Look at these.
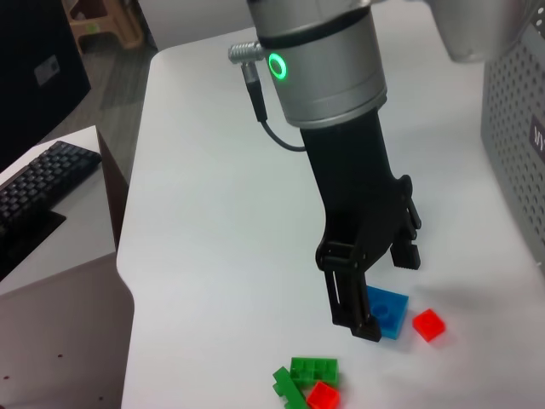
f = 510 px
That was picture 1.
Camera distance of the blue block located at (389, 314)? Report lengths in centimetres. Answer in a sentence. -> From where the picture was taken, the blue block located at (389, 314) is about 36.3 cm away.
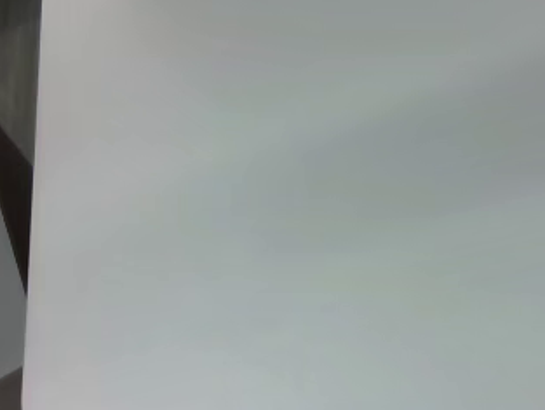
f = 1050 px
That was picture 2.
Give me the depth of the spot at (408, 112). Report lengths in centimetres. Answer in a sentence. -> The z-distance from the camera to the spot at (408, 112) is 43.0 cm.
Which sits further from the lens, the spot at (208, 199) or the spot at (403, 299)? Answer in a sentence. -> Given the spot at (403, 299) and the spot at (208, 199), the farther one from the lens is the spot at (208, 199).
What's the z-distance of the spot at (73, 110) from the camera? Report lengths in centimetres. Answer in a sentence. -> Relative to the camera, the spot at (73, 110) sits at a depth of 52.3 cm.
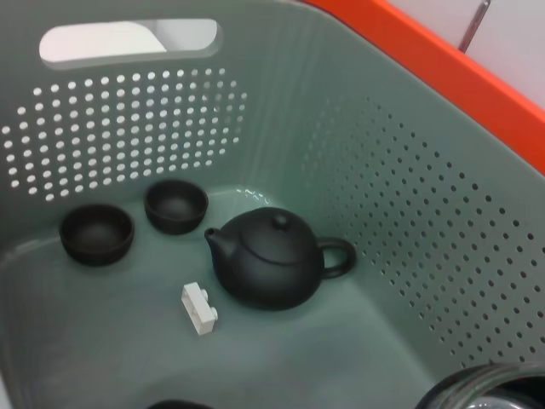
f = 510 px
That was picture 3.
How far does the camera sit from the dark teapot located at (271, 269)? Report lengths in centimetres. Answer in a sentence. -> The distance from the camera to the dark teapot located at (271, 269) comes out to 35.8 cm.
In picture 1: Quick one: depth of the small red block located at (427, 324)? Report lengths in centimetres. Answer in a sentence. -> Along the camera's viewing axis, the small red block located at (427, 324) is 35.3 cm out.
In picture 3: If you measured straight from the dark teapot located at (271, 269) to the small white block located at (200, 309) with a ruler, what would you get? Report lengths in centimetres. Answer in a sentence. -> Measured point to point, the dark teapot located at (271, 269) and the small white block located at (200, 309) are 5.5 cm apart.
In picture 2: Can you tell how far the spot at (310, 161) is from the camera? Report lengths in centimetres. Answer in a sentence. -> In camera coordinates, the spot at (310, 161) has a depth of 43.4 cm.
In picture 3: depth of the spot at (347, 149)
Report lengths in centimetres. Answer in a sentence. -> The depth of the spot at (347, 149) is 38.8 cm.
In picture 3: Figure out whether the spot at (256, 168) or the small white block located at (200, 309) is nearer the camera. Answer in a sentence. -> When the small white block located at (200, 309) and the spot at (256, 168) are compared by distance to the camera, the closer is the small white block located at (200, 309).
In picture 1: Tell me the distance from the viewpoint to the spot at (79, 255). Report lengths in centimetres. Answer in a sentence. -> The spot at (79, 255) has a depth from the camera of 77.9 cm.
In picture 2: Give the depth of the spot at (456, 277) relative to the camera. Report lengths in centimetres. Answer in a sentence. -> The spot at (456, 277) lies at roughly 36.5 cm from the camera.
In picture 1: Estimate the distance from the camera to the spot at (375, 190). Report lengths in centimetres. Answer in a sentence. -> The estimated depth of the spot at (375, 190) from the camera is 28.9 cm.
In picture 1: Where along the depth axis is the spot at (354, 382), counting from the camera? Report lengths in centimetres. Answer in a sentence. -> Along the camera's viewing axis, the spot at (354, 382) is 34.3 cm out.
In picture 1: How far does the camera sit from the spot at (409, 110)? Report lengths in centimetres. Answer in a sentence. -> The spot at (409, 110) lies at roughly 52.5 cm from the camera.
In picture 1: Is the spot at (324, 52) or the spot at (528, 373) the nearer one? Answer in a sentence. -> Looking at the spot at (324, 52) and the spot at (528, 373), what sits nearer the lens is the spot at (324, 52).
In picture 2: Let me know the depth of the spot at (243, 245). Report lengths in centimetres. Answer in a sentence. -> The camera depth at the spot at (243, 245) is 41.8 cm.
